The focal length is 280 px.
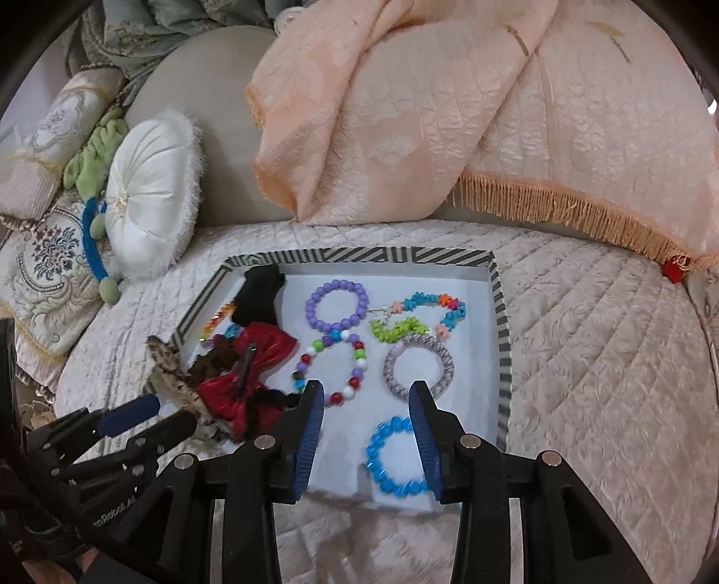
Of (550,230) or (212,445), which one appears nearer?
(212,445)

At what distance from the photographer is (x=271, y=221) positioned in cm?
51.8

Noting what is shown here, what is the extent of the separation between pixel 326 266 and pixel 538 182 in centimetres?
27.4

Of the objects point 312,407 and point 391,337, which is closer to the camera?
point 312,407

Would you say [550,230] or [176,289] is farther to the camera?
[176,289]

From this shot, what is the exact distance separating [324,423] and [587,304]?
28.1 cm

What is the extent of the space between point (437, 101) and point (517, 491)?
0.347 m

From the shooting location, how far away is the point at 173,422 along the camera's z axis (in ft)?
0.435

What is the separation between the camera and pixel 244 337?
0.244 meters

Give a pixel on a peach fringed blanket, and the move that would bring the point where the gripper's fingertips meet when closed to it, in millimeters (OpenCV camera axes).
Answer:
(450, 112), offset (97, -265, 104)

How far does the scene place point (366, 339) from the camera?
0.823ft

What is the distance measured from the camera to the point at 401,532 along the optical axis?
0.465ft

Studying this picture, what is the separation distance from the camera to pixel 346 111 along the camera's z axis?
0.295 metres

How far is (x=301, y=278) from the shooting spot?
1.077ft

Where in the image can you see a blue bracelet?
[396, 454]

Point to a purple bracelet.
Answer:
(337, 306)

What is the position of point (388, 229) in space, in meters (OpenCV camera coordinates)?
(0.037, -0.123, 0.367)

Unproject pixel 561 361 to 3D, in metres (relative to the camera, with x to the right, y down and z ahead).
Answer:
(0.172, 0.037, 0.191)

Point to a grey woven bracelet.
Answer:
(418,371)

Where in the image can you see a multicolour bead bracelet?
[333,369]

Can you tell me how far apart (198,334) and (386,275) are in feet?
0.774

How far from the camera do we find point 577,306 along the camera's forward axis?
219 millimetres
